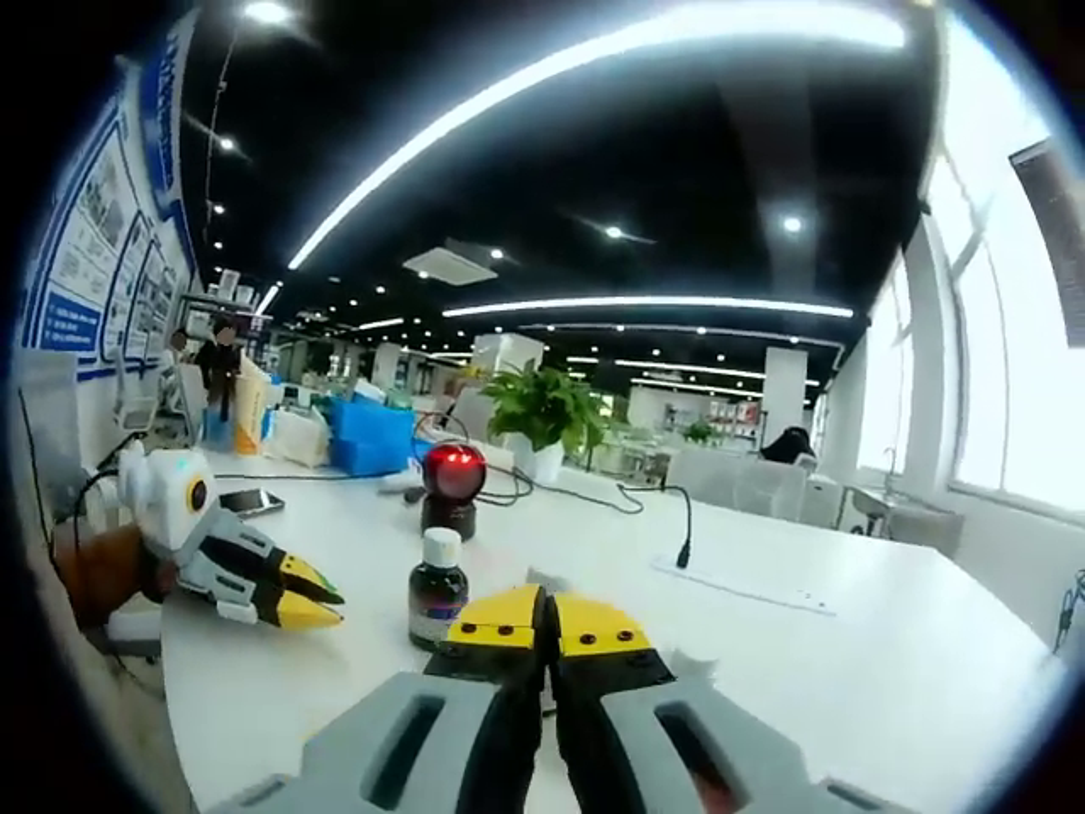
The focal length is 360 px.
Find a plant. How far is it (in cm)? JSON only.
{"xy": [545, 406], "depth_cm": 90.5}
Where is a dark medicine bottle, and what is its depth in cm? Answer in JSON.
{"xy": [438, 584], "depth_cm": 22.8}
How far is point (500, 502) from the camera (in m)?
0.71
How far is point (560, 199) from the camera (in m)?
2.77
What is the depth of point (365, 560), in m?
0.34
